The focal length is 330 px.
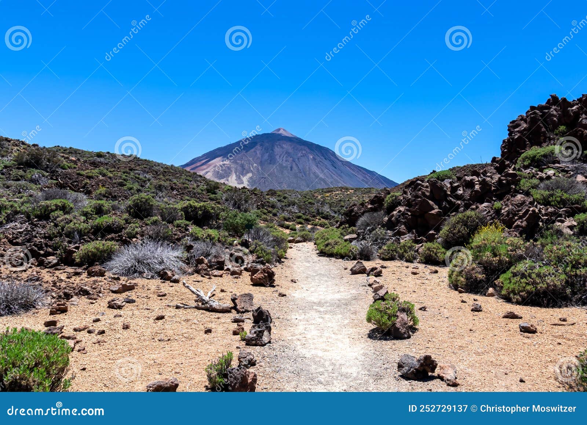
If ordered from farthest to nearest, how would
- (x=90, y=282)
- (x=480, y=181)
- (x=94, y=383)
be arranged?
1. (x=480, y=181)
2. (x=90, y=282)
3. (x=94, y=383)

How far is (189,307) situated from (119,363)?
2501mm

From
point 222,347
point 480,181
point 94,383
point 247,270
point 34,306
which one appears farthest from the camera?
point 480,181

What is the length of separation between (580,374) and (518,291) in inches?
141

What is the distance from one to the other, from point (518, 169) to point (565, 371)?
513 inches

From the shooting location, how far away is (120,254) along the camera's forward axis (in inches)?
341

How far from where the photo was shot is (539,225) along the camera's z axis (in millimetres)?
9852

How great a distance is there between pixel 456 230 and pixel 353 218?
312 inches

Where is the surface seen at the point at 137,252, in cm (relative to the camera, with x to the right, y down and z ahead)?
(-408, 105, 854)

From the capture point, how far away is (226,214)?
48.8 feet

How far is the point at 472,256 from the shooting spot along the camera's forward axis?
857cm

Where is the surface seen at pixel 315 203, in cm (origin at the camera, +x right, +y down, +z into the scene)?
(255, -107, 3838)

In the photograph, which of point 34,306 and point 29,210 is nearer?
point 34,306

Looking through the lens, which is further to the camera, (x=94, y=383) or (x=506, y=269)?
(x=506, y=269)

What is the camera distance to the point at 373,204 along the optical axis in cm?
1842

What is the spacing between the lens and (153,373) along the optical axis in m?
3.89

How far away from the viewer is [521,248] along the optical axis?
774 centimetres

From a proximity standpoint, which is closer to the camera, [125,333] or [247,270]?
[125,333]

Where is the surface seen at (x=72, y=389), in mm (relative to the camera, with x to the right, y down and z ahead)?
(-2312, 1850, 3424)

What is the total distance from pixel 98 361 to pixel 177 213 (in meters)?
9.96

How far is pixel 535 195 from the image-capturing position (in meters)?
10.9

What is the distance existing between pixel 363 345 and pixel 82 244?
816 centimetres

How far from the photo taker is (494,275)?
25.7ft
